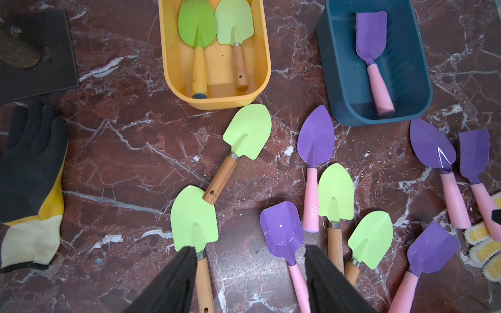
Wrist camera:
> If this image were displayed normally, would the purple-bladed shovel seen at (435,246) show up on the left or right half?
right
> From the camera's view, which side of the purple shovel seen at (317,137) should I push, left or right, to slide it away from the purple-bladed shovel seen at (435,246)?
right
